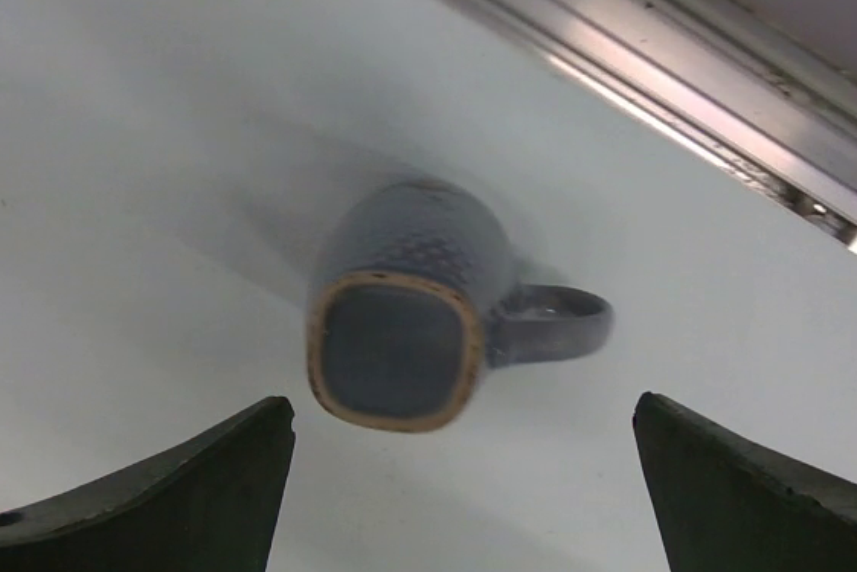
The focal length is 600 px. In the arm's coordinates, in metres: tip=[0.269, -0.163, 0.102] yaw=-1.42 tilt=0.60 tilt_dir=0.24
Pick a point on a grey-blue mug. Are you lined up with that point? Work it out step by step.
Grey-blue mug: at (421, 305)
Where the gripper would land if lowered vertically: (462, 408)
Error right in the image: about -0.010 m
Error up in the image: about 0.026 m
Image right, in the arm's axes = (cos(yaw), sin(yaw)) = (cos(-1.42), sin(-1.42)) = (0.150, -0.989)
Image up, in the arm's axes = (-sin(yaw), cos(yaw)) = (0.989, 0.150)
Move = error right * image right + error up * image up = -0.010 * (0.150, -0.989) + 0.026 * (0.989, 0.150) = (0.024, 0.014) m
Goal = tip + move = (0.269, -0.163) + (0.024, 0.014) = (0.293, -0.149) m
Distance to move = sqrt(0.024^2 + 0.014^2) = 0.028 m
Lined up (within 0.02 m)? 0.028 >= 0.02, so no
